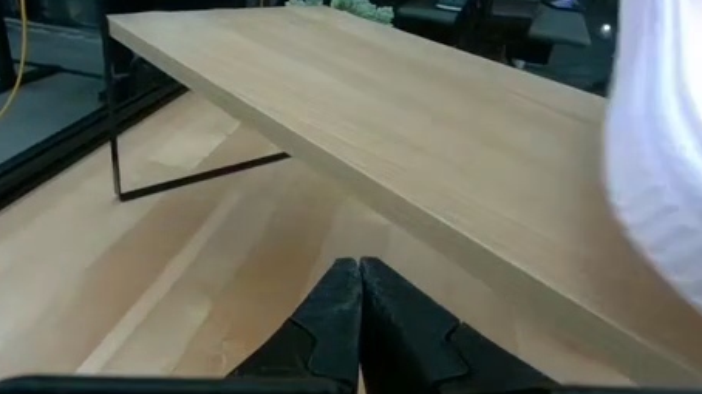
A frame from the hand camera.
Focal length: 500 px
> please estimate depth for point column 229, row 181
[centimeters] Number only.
45.5
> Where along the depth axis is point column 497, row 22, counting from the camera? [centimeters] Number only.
64.9
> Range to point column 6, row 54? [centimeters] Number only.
274.9
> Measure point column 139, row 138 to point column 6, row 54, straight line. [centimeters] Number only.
297.4
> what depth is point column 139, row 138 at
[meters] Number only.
0.506
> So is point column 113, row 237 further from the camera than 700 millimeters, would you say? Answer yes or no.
No.
